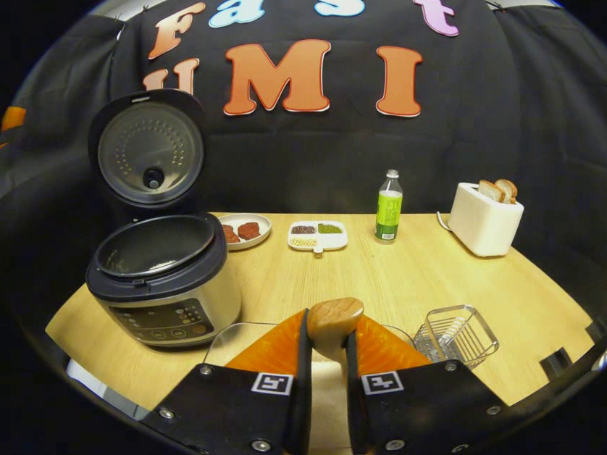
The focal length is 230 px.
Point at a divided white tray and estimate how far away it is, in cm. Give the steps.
Pixel: (316, 235)
Opposite edges: (287, 237), (347, 236)
Apparent size = √((347 - 287)² + (237 - 236)²) = 60 px
Real size ≈ 16.0 cm
Distance from the camera = focal length · real size / apparent size = 230 · 16.0 / 60 = 61.3 cm
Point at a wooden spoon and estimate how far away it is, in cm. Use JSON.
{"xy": [336, 315], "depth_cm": 11.0}
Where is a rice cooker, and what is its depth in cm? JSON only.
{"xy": [164, 284], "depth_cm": 19.4}
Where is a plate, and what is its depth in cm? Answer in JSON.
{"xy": [241, 230], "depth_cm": 63.9}
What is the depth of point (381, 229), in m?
0.582
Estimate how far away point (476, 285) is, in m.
0.383
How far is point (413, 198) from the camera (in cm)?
80.7
